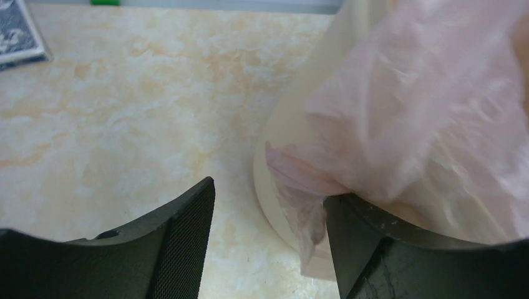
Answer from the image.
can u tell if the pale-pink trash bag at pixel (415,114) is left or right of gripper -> Right.
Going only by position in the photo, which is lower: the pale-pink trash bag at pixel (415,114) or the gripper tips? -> The gripper tips.
